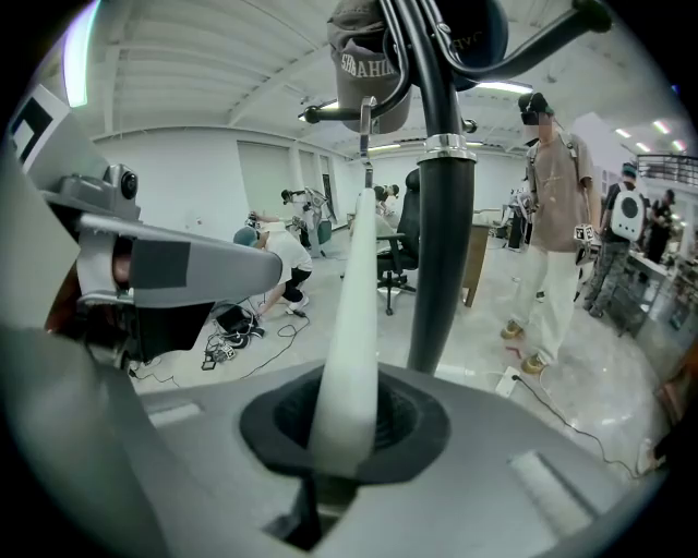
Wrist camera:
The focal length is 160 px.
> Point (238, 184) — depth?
2.4 metres
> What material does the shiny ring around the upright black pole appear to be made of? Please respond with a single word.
Metal
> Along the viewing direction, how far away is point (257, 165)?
2.8 metres
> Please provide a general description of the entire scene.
The photograph shows a bright, white-walled indoor workspace seen through a wide fisheye lens, with parts of a grey robotic device in the foreground. A black stand with curved hooks holds caps close to the camera, while an office chair and equipment are visible behind it. Several people are present, including one crouching near items and cables on the floor and another standing on the right with a device worn on the head.
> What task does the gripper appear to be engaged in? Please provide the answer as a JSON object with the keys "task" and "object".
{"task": "hanging a cap on a stand or removing it", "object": "cap"}
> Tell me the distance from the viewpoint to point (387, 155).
4.5 metres
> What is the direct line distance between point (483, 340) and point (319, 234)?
3.2 metres
